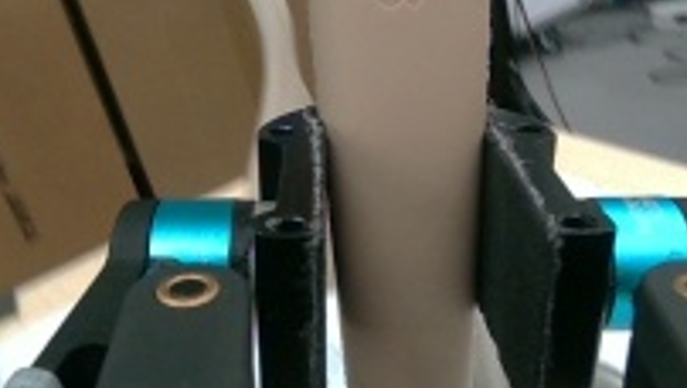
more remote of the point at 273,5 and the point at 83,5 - the point at 83,5
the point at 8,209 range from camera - 1.88 m
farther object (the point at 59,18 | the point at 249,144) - the point at 249,144
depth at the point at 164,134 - 2.00 m
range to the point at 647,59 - 2.22 m
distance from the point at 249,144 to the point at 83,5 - 0.60 m
